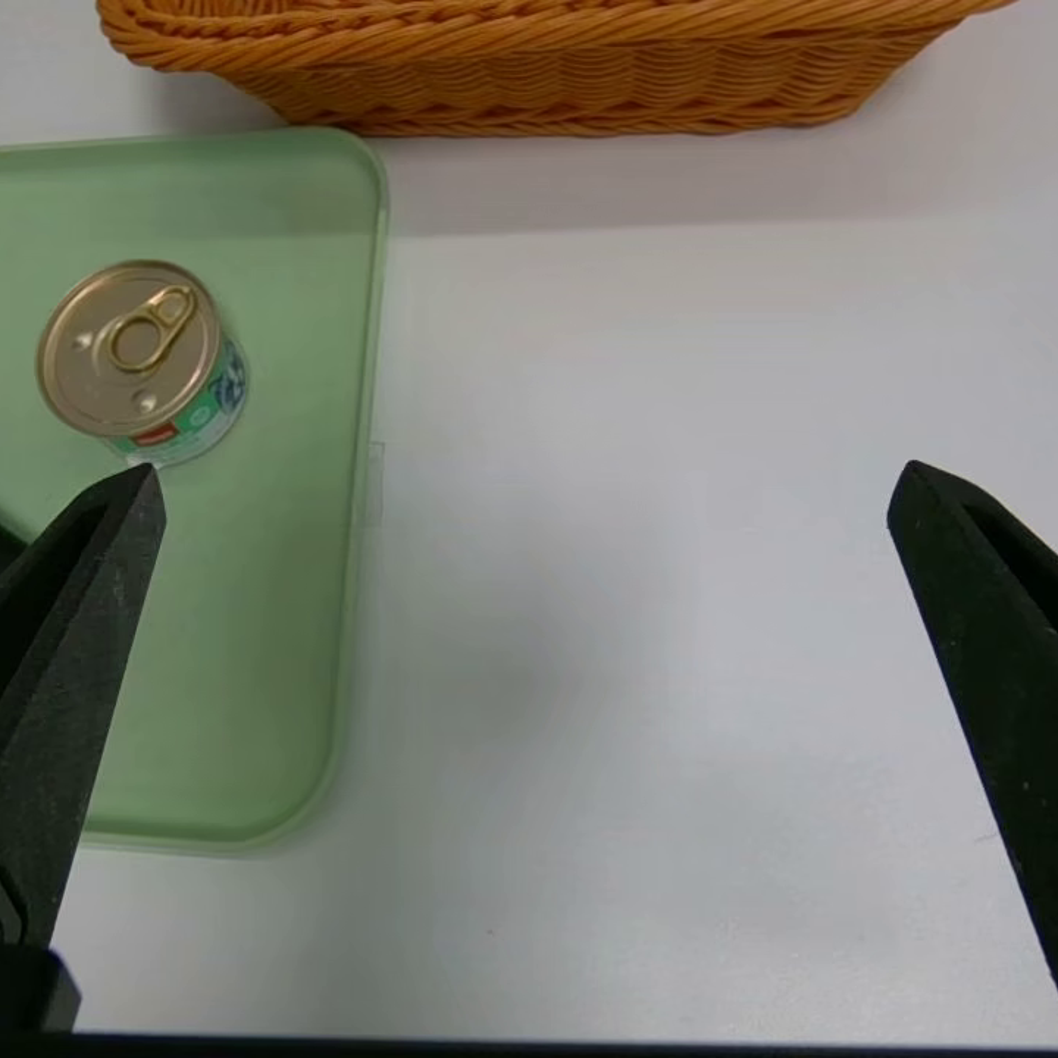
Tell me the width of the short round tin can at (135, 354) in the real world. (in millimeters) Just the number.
63
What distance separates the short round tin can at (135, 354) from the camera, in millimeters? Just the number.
323
